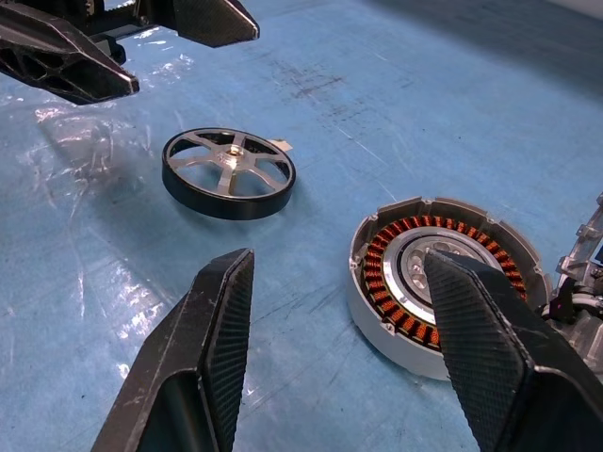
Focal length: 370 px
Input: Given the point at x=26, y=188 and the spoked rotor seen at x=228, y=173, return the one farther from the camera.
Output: the point at x=26, y=188
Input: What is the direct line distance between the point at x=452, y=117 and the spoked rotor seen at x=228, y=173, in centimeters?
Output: Close to 21 cm.
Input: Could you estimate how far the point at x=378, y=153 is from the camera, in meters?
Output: 0.29 m.
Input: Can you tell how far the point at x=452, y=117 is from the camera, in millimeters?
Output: 324 mm.
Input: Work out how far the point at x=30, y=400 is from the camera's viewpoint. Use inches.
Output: 6 in.
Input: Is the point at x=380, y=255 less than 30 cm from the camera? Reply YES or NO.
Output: YES.
